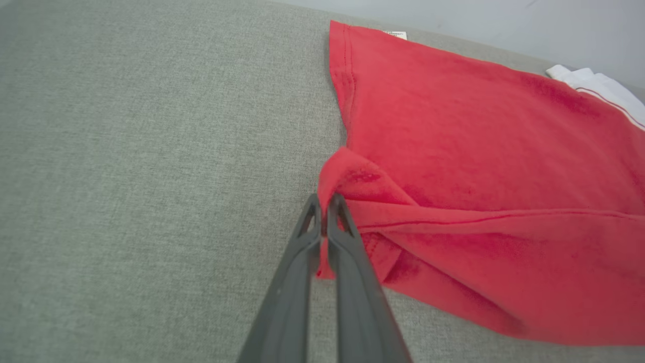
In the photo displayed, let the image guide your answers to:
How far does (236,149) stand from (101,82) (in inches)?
4.38

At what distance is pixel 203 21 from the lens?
0.666 ft

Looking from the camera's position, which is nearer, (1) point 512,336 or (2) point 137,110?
(1) point 512,336

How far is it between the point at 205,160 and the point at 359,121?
97mm

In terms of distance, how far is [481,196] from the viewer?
0.155 meters

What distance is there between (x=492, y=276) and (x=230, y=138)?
0.556ft

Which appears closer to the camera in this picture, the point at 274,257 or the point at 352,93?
the point at 274,257

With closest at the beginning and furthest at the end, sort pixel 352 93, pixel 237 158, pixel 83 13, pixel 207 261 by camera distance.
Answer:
pixel 207 261 < pixel 237 158 < pixel 352 93 < pixel 83 13

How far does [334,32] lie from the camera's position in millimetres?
194

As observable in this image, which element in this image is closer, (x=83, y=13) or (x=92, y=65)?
(x=92, y=65)

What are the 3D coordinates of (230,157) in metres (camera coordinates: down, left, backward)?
(-0.010, 0.054, -0.147)

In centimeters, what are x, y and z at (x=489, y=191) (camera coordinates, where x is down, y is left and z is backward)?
(1.1, -10.8, -15.7)

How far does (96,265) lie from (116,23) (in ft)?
0.636

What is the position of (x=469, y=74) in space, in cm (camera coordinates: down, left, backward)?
(-8.7, -12.9, -21.1)

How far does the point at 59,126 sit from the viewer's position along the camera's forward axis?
0.146m

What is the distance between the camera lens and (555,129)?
0.193 m

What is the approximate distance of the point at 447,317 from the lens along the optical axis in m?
0.125

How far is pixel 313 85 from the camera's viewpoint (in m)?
0.180

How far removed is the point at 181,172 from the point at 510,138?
0.226 meters

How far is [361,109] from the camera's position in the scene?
165 mm

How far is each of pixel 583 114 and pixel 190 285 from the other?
13.07 inches

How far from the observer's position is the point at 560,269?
0.461ft

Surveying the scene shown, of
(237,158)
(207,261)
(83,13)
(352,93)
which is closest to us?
(207,261)
